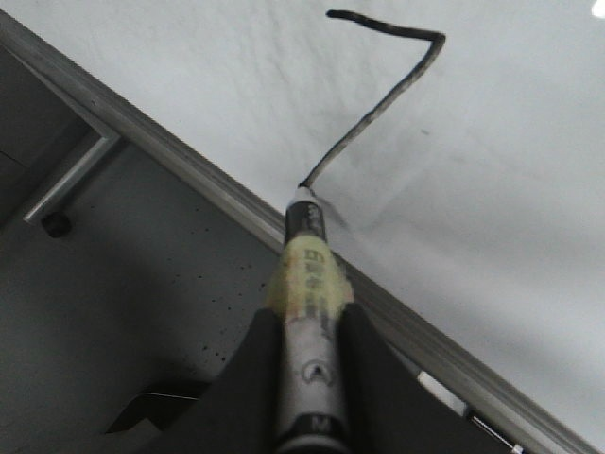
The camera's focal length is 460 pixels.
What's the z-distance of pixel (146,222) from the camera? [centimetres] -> 118.4 centimetres
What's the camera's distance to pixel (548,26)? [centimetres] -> 12.5 centimetres
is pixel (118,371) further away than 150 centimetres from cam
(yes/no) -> No
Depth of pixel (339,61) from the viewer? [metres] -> 0.167 metres
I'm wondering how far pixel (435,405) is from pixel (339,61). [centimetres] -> 12.7 centimetres
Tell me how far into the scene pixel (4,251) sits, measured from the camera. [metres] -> 1.215 metres
